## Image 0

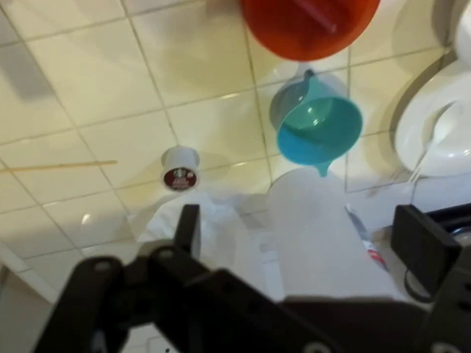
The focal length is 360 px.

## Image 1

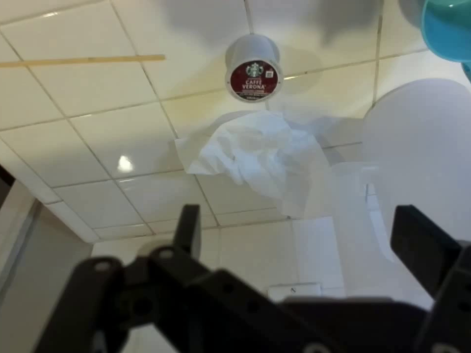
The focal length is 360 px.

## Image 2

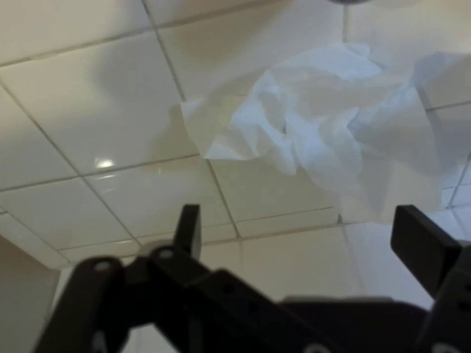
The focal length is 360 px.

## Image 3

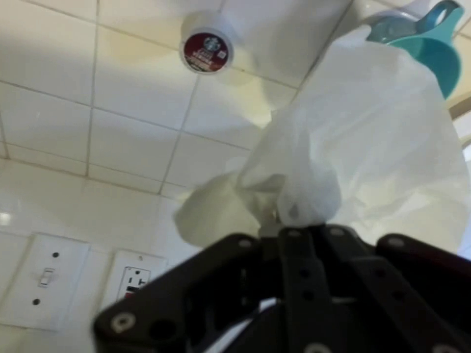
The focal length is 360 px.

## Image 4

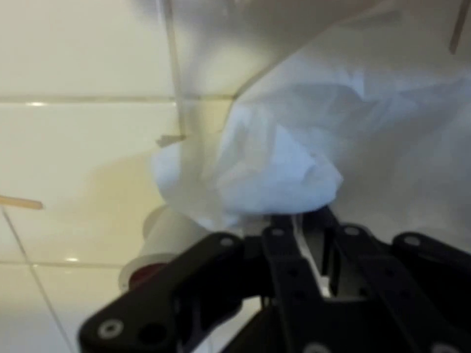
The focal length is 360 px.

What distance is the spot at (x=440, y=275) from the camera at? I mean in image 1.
Approximately 12.8cm
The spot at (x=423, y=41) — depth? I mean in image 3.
Approximately 32.4cm
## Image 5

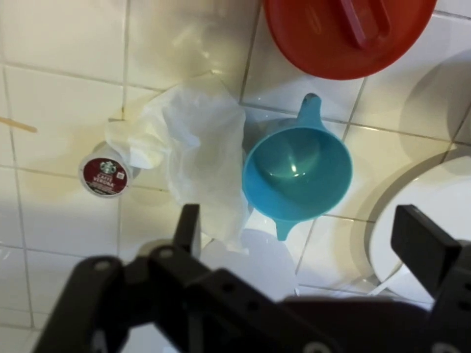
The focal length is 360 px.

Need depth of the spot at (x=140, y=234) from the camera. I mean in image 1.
Approximately 59.1cm
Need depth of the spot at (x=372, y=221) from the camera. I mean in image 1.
Approximately 30.2cm
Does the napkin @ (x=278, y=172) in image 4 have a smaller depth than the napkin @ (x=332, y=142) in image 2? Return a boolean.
True
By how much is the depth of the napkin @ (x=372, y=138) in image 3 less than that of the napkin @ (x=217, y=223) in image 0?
41.1cm
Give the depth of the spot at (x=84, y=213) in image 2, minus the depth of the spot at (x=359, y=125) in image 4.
19.7cm
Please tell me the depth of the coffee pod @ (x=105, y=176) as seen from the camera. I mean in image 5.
Approximately 33.5cm
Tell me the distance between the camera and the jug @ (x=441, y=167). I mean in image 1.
Approximately 30.1cm
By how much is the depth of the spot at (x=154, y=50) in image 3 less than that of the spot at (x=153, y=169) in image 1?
9.4cm
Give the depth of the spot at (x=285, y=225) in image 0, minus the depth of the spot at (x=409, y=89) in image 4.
33.2cm
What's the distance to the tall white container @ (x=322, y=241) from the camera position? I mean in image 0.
Approximately 43.1cm
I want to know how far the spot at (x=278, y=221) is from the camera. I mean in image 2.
Approximately 37.8cm
